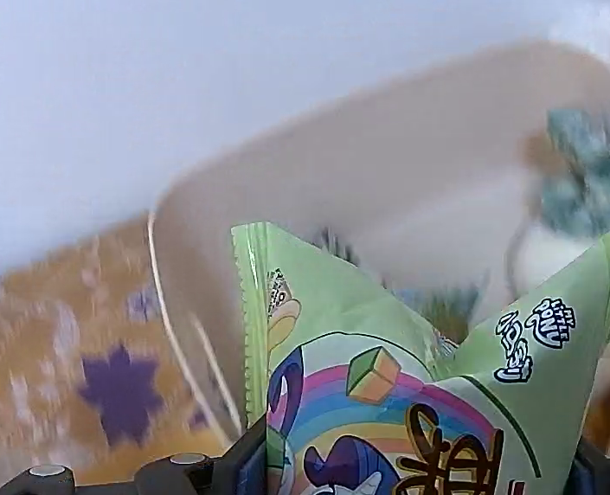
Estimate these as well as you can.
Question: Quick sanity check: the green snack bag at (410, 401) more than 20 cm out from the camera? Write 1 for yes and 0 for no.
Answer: 0

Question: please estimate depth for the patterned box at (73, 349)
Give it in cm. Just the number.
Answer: 46.4

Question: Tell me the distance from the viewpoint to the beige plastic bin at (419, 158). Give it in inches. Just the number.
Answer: 16.4

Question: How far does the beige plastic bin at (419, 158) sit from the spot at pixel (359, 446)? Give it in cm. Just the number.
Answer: 33.3

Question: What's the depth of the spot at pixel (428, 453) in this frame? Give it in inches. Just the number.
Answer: 4.0

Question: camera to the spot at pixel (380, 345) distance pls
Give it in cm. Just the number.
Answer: 10.8

